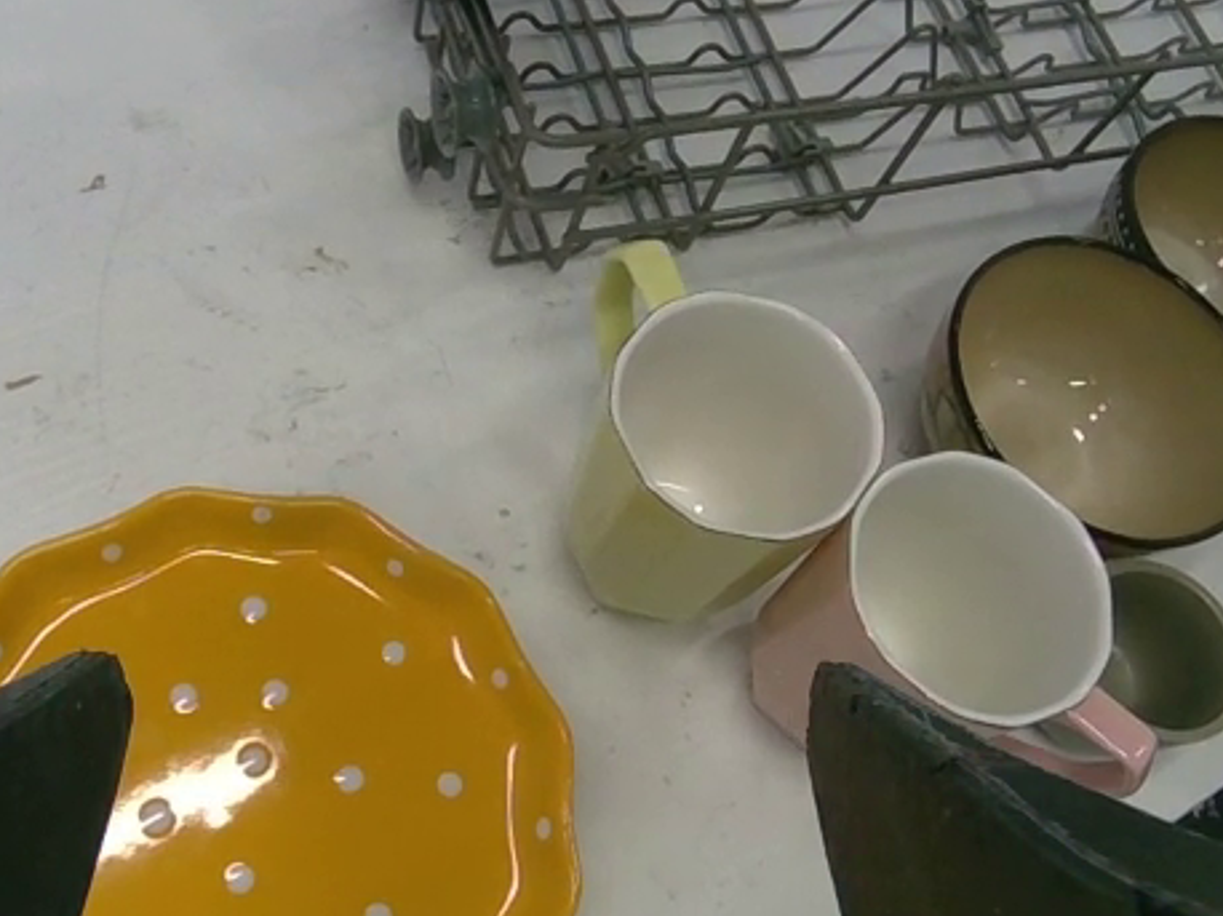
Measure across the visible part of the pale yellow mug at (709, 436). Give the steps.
Physical size ≈ 8.5 cm
Edges: (597, 423), (880, 457)
Size in pixels = √((880 − 597)² + (457 − 423)²) = 285 px
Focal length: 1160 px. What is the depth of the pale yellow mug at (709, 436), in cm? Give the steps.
Distance = focal length × physical size / size in pixels = 1160 × 8.5 / 285 = 34.6 cm
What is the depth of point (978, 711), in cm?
33.0
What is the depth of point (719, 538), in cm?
32.7
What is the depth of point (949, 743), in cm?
10.8
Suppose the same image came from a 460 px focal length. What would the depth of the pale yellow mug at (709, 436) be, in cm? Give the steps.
Distance = focal length × physical size / size in pixels = 460 × 8.5 / 285 = 13.7 cm
